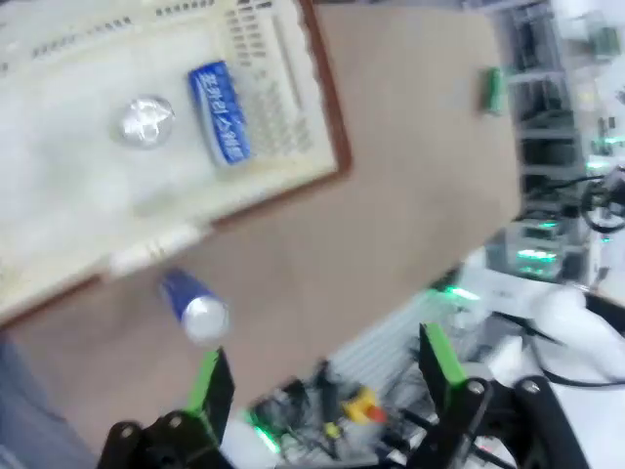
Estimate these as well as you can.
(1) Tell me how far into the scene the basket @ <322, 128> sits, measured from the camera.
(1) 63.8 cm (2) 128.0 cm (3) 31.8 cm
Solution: 3
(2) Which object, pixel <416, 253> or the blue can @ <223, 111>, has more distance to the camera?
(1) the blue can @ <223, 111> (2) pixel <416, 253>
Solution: 2
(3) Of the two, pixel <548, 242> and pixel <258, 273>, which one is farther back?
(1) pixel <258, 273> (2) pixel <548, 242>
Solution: 2
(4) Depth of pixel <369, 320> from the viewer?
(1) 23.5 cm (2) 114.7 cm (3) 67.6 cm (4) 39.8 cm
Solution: 3
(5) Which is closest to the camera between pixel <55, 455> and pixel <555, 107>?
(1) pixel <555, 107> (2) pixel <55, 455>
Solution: 2
